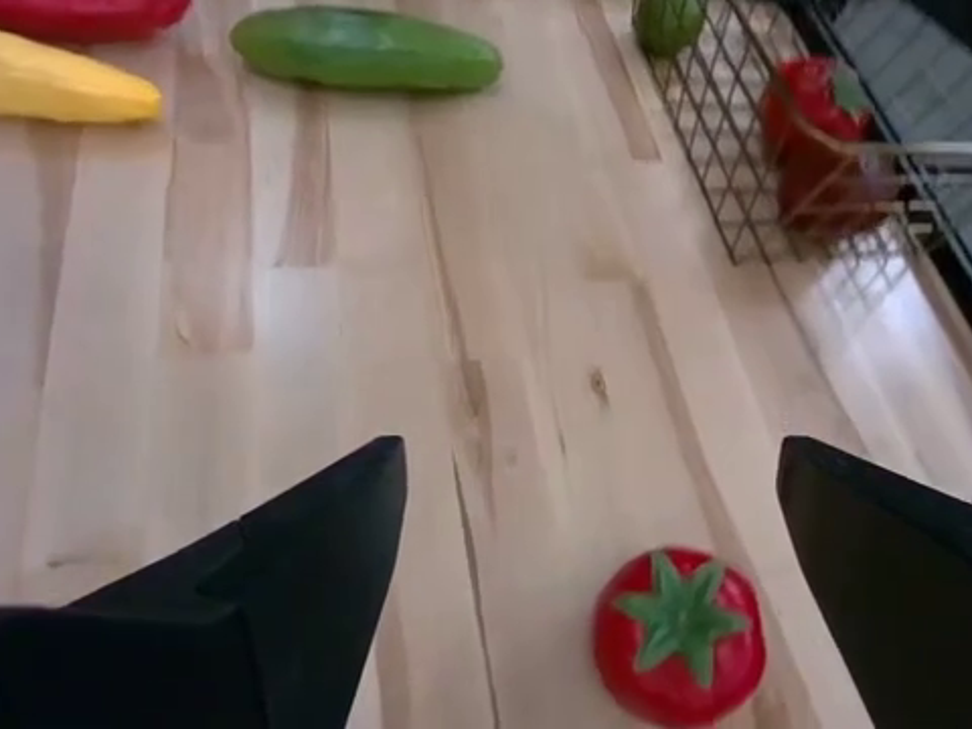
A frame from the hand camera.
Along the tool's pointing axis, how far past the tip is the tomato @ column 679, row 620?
9.7 centimetres
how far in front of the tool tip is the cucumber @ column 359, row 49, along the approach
34.1 centimetres
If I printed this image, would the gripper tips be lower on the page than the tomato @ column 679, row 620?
no
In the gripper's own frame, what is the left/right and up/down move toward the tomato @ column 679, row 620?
3.7 centimetres to the right; 11.9 centimetres down
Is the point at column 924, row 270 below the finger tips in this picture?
no
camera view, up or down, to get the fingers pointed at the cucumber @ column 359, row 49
up
